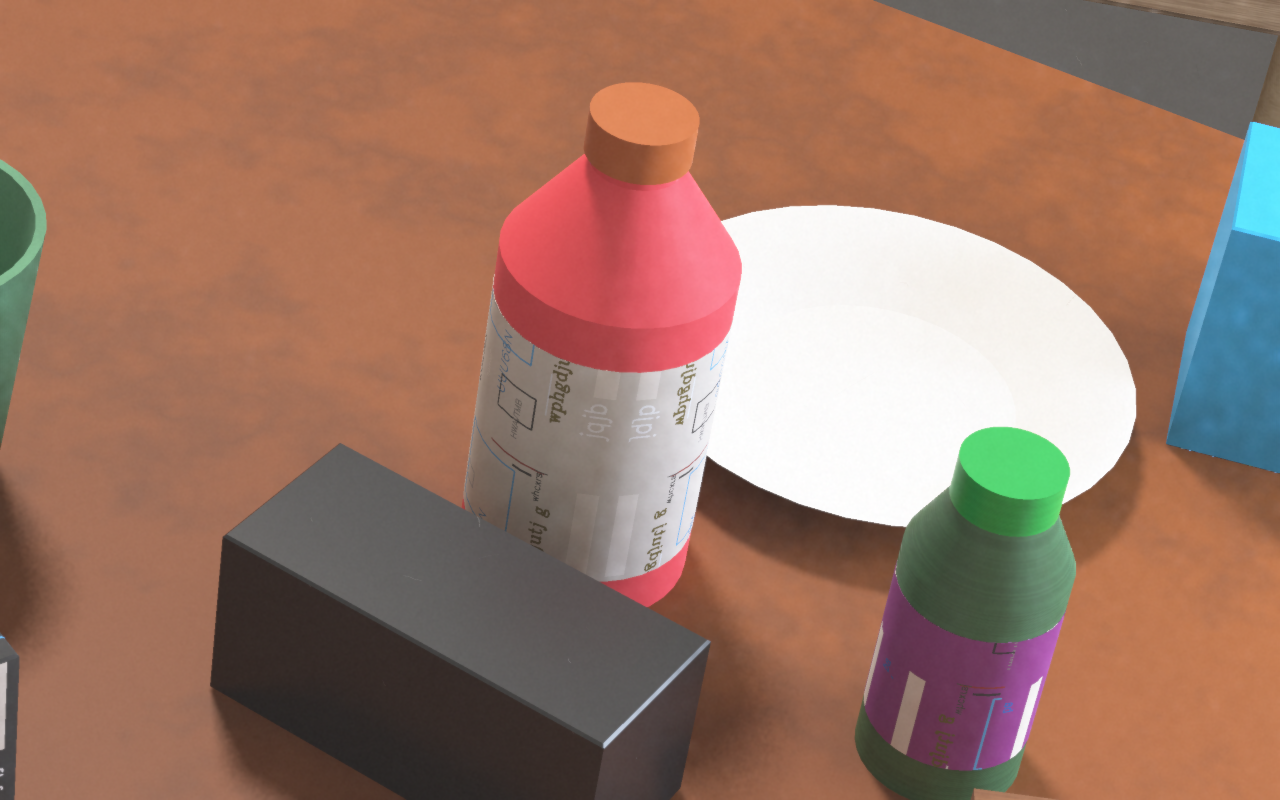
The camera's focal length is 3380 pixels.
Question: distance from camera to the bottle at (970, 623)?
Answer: roughly 900 mm

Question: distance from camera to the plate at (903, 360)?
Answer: roughly 1094 mm

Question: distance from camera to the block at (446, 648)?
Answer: roughly 881 mm

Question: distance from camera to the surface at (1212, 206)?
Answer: roughly 1197 mm

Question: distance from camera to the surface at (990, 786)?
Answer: roughly 942 mm

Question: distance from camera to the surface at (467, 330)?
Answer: roughly 1081 mm

